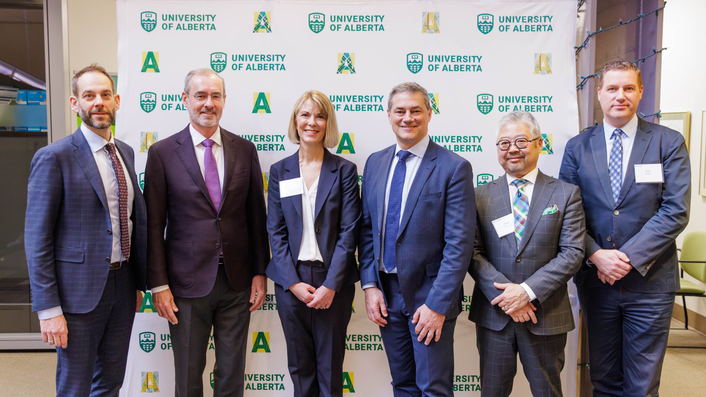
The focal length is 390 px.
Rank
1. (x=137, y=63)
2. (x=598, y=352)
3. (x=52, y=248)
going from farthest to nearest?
(x=137, y=63) → (x=598, y=352) → (x=52, y=248)

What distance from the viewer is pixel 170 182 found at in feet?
6.89

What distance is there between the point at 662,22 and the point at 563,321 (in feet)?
6.85

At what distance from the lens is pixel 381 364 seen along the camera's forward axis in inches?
108

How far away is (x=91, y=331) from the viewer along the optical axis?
6.30 feet

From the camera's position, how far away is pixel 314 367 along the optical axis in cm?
218

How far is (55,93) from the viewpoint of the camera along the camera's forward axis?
3.70 meters

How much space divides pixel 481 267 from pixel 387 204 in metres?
0.57

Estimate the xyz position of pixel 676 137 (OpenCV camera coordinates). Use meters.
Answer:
(1.72, -0.32, 2.09)

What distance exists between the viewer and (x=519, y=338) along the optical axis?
1930 millimetres

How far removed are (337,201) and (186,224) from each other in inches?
32.3

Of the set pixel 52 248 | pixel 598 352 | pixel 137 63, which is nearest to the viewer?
pixel 52 248

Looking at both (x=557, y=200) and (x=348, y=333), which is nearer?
(x=557, y=200)

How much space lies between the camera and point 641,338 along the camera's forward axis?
2072 mm

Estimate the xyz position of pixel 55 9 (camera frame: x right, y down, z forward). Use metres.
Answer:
(-2.74, -1.74, 3.61)

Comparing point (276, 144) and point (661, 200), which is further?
point (276, 144)

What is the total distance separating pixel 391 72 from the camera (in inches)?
105

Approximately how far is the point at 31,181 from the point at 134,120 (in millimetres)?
957

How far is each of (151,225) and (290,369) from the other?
1080 mm

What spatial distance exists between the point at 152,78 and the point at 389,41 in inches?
64.8

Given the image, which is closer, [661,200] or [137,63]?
[661,200]

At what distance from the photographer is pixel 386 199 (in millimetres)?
2035

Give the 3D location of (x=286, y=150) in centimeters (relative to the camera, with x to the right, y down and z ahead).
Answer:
(-46, -33, 271)
